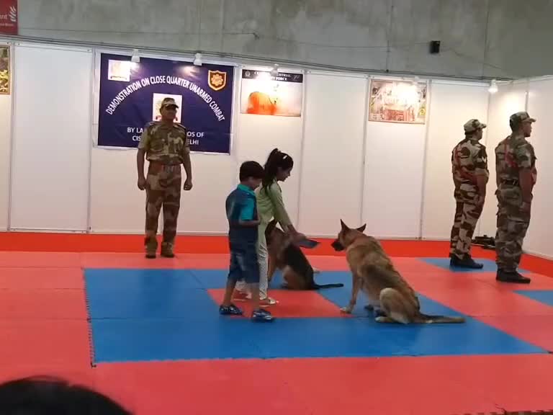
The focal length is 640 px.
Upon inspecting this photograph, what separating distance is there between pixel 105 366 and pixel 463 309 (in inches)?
164

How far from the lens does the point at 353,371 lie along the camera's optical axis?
4.74 metres

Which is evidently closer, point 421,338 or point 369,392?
point 369,392

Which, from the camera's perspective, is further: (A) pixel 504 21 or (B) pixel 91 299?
(A) pixel 504 21

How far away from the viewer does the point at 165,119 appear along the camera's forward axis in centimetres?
923

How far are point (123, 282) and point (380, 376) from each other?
3785 millimetres

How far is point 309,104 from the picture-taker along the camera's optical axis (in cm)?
1251

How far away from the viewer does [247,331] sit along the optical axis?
18.7ft

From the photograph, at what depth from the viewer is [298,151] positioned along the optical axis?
12.5m

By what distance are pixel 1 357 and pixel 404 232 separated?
9871 mm

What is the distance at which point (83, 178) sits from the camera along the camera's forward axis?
11480mm

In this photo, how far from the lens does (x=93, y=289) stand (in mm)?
6996

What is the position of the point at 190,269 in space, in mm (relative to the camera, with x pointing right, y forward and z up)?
(-1151, 8490, -833)

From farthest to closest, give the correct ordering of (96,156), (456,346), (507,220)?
(96,156)
(507,220)
(456,346)

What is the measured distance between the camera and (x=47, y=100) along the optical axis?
36.8ft

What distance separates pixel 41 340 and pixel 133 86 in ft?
23.9

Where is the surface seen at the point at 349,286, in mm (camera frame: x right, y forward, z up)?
(921, 8100, -996)

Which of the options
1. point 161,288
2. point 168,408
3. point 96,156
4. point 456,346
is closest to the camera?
point 168,408

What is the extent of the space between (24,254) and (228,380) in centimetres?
566

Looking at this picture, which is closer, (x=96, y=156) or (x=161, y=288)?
(x=161, y=288)

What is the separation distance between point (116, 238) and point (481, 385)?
26.0ft

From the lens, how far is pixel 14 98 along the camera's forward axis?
11050 mm

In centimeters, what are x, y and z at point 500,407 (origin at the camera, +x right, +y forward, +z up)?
(143, 416, -128)
